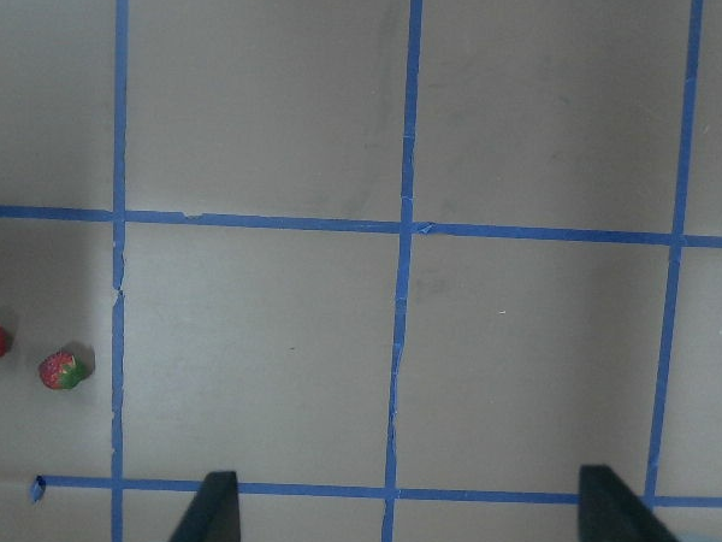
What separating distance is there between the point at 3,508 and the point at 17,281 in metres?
0.207

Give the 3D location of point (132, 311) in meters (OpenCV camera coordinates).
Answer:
(-0.196, 0.035, 0.480)

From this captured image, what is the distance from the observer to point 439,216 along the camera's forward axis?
477mm

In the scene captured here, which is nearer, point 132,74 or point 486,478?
point 132,74

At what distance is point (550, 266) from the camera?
0.483 metres

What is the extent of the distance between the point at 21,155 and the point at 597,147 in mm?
484

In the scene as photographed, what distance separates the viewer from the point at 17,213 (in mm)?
472

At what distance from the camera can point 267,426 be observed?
49.1cm

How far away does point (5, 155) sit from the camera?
0.468 meters

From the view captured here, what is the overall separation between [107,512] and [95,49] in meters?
0.399

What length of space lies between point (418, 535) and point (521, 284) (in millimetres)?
245

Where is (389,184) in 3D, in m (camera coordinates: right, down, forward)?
(0.024, -0.073, 0.474)

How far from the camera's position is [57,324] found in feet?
1.577

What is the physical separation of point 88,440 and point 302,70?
369 millimetres

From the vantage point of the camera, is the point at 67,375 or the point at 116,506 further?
the point at 116,506

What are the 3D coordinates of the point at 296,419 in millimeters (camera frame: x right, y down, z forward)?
(-57, 131, 491)

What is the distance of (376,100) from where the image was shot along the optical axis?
0.468 m

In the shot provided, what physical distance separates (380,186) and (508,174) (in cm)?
10.9

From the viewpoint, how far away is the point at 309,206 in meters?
0.475

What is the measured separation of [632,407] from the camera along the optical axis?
49.5 centimetres
